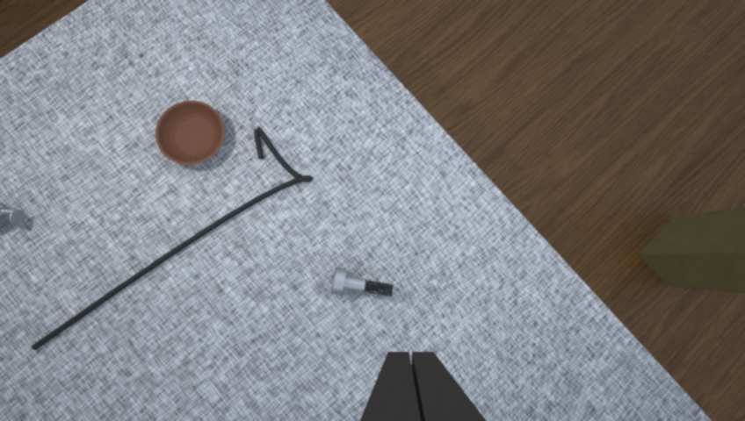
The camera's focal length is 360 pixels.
vertical offset, wrist-cam image, gripper line to the bowl seen at (190, 132) Answer: Up by 6mm
Compute the distance between the fingertips and the spot at pixel (237, 390). Answer: About 368mm
Is the spot at pixel (359, 308) right of the gripper or left of it? Answer: Left
